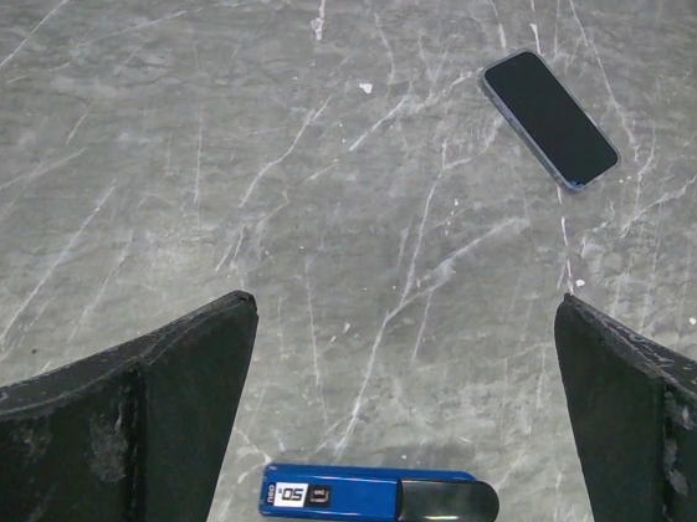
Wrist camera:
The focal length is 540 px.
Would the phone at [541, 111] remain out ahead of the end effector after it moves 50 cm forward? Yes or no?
No

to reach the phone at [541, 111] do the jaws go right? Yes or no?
Yes

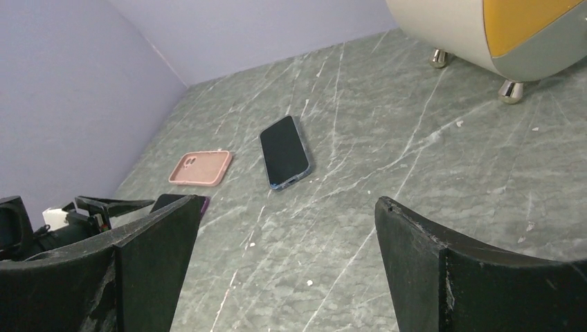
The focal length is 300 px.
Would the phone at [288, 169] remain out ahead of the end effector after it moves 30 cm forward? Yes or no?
No

